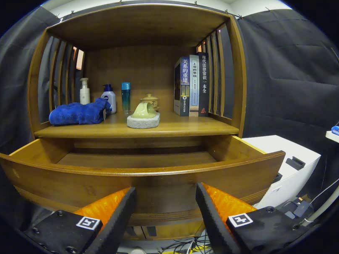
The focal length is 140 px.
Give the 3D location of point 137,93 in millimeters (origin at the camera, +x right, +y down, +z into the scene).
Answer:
(-146, -181, 612)

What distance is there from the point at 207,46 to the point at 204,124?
36.0 cm

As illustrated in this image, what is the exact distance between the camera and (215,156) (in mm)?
394

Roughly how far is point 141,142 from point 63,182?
13.59 inches

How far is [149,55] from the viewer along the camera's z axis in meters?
0.565

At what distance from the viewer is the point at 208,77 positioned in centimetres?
45.9

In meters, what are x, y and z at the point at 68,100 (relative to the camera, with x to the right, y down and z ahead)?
(-0.393, -0.123, 0.423)

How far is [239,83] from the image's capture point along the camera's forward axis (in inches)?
11.48

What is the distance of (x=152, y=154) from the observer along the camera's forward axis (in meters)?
0.430

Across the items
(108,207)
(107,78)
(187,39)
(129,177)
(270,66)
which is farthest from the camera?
(270,66)

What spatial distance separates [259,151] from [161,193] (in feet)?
0.637

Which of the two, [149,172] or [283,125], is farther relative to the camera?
[283,125]

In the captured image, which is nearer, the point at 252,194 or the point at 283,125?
the point at 252,194

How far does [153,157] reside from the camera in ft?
1.355

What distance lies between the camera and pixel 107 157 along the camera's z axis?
15.37 inches

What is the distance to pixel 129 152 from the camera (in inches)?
17.37

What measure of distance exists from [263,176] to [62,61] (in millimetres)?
655
